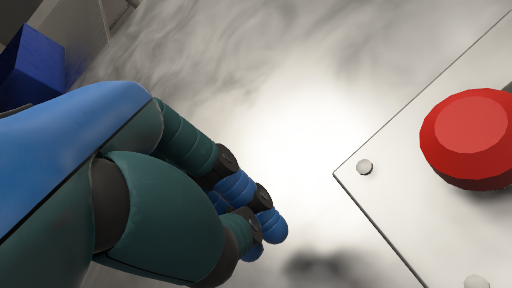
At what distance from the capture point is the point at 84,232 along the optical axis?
0.07 meters

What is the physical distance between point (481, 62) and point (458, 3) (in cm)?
5.3

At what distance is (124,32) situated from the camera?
0.51 metres

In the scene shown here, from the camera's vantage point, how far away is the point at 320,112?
223 millimetres

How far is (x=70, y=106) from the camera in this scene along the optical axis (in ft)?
0.30

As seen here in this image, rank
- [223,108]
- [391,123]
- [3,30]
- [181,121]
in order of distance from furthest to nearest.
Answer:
[3,30] → [223,108] → [391,123] → [181,121]

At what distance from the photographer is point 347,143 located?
20.1 centimetres

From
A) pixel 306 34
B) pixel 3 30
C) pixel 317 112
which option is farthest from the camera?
pixel 3 30

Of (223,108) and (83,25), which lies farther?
(83,25)

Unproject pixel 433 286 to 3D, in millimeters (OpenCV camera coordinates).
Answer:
(67, 54, 135)

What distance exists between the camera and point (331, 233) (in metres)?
0.18

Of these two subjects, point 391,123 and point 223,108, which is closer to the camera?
point 391,123

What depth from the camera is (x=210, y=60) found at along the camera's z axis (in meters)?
0.33

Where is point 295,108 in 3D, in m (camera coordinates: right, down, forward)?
(0.026, -0.023, 0.237)

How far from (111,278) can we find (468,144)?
26.7 centimetres

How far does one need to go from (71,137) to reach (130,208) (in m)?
0.02

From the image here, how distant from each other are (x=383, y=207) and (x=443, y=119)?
0.162 feet

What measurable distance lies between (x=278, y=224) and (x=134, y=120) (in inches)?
3.38

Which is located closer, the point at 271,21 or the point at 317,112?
the point at 317,112

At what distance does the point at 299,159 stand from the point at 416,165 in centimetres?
7.3

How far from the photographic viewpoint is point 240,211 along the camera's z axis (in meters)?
0.15

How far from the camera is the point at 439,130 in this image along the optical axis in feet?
0.42

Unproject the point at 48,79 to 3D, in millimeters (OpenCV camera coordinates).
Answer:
(-943, -293, 1635)
